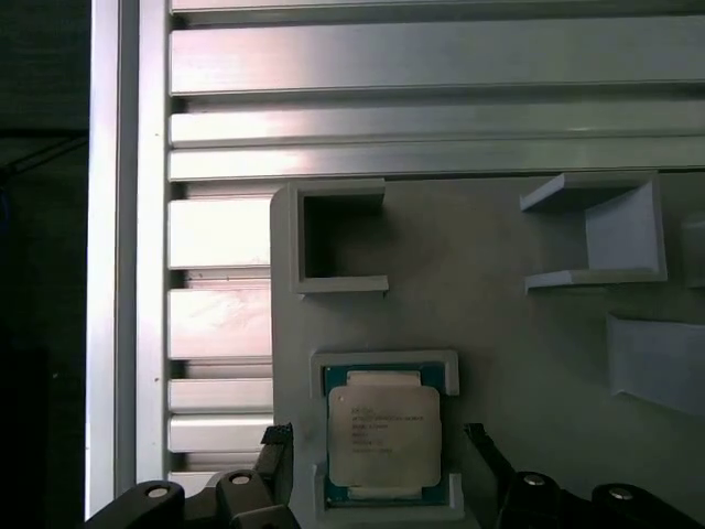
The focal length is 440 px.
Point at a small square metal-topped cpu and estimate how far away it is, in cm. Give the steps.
Location: (382, 427)
Opposite edges: (328, 440), (441, 440)
Span in pixels = 441 - 328 = 113 px
Physical span ≈ 4.3 cm
Depth = focal length * physical span / span in pixels = 440 * 4.3 / 113 = 16.7 cm
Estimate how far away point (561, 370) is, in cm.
18.2
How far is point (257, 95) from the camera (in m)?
0.199
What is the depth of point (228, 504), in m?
0.090
